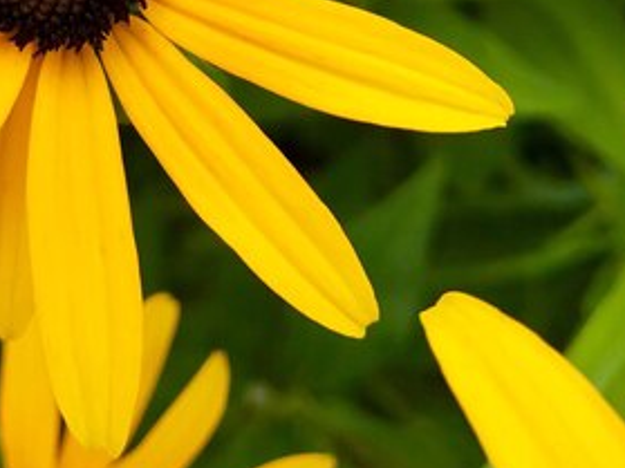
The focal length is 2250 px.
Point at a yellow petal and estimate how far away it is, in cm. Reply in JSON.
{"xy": [84, 249], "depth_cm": 19.4}
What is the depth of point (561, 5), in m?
0.298
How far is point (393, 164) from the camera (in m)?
0.324
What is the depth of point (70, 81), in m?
0.204
